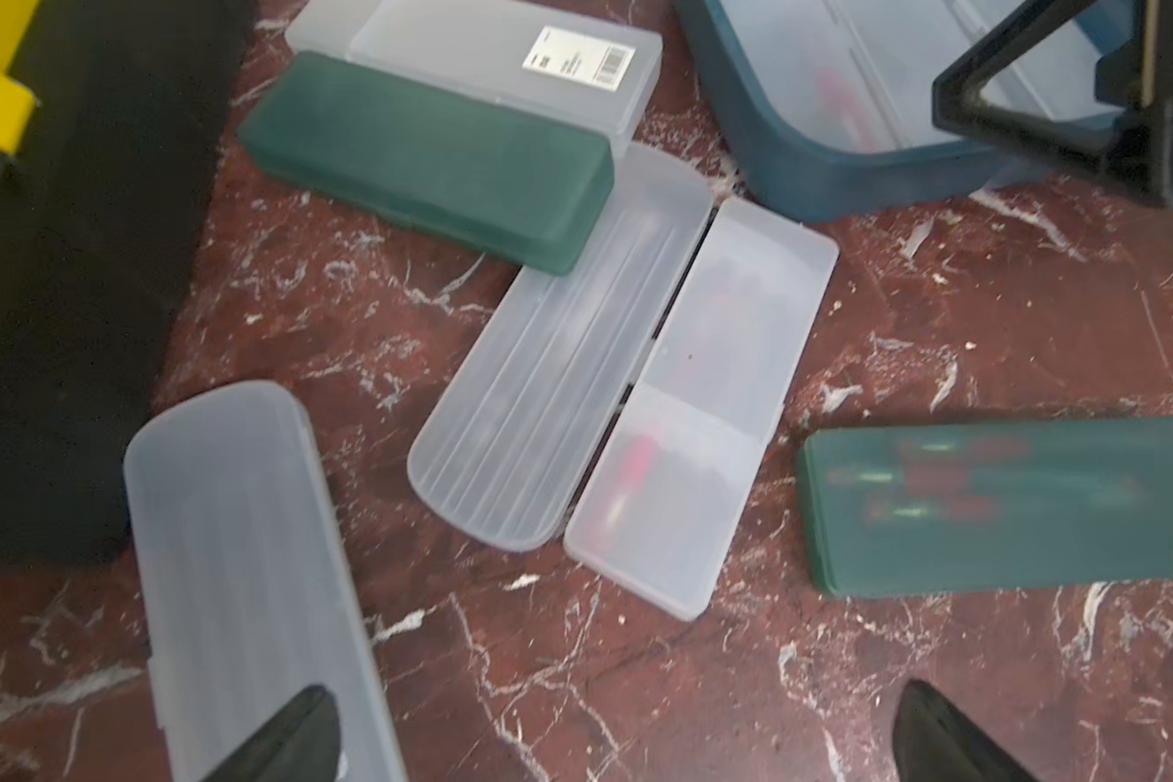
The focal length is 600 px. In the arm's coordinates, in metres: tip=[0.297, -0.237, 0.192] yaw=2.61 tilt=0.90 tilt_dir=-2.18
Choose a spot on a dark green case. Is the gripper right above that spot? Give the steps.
Dark green case: pixel (482, 175)
Where the gripper would land: (574, 675)
Gap right in the image ≈ -0.053 m
Gap up in the image ≈ 0.215 m
Image right, in the arm's axes = (cos(yaw), sin(yaw)) = (cos(2.61), sin(2.61)) = (-0.862, 0.507)
Image up, in the arm's axes = (-sin(yaw), cos(yaw)) = (-0.507, -0.862)
Move = gap right * image right + gap up * image up = -0.053 * (-0.862, 0.507) + 0.215 * (-0.507, -0.862) = (-0.063, -0.212) m
New position = tip + move = (0.297, -0.237) + (-0.063, -0.212) = (0.234, -0.449) m
Distance to move = sqrt((-0.063)^2 + (-0.212)^2) = 0.221 m
Lined up (within 0.02 m)? 0.221 >= 0.02, so no
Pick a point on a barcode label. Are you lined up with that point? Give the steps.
Barcode label: pixel (571, 56)
Where the gripper would land: (574, 675)
Gap right in the image ≈ -0.010 m
Gap up in the image ≈ 0.293 m
Image right, in the arm's axes = (cos(yaw), sin(yaw)) = (cos(2.61), sin(2.61)) = (-0.862, 0.507)
Image up, in the arm's axes = (-sin(yaw), cos(yaw)) = (-0.507, -0.862)
Move = gap right * image right + gap up * image up = -0.010 * (-0.862, 0.507) + 0.293 * (-0.507, -0.862) = (-0.140, -0.258) m
New position = tip + move = (0.297, -0.237) + (-0.140, -0.258) = (0.157, -0.495) m
Distance to move = sqrt((-0.140)^2 + (-0.258)^2) = 0.294 m
Lined up (within 0.02 m)? 0.294 >= 0.02, so no
